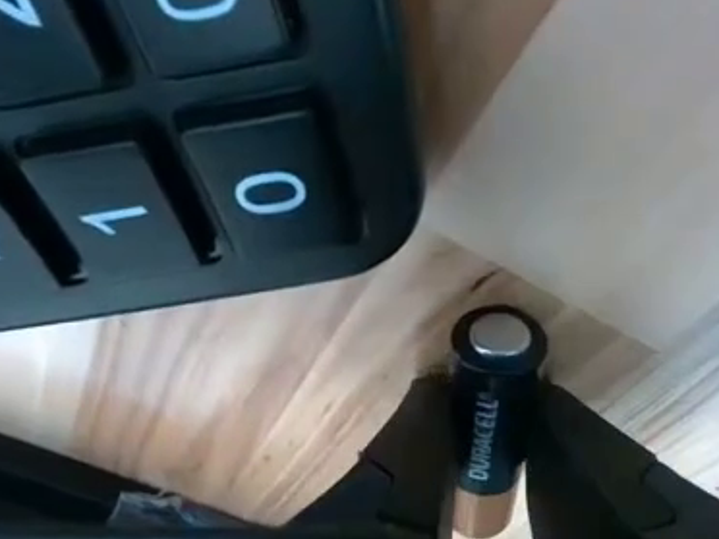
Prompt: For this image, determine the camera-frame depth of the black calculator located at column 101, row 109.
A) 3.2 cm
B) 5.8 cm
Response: B

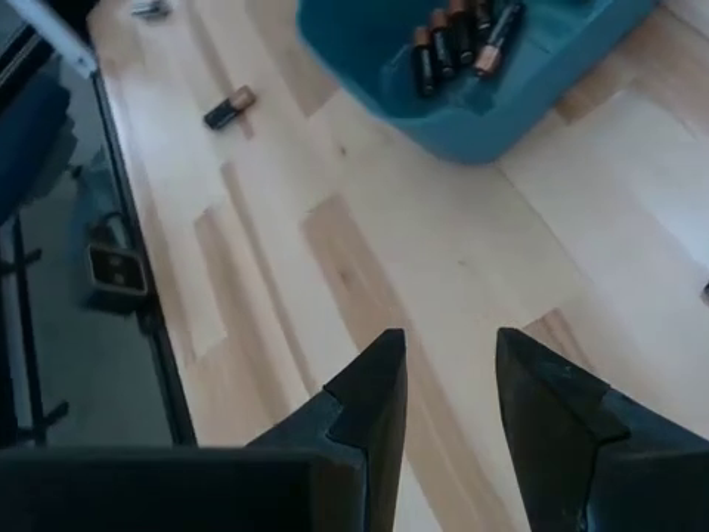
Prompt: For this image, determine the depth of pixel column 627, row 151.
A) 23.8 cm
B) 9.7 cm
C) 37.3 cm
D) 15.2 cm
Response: A

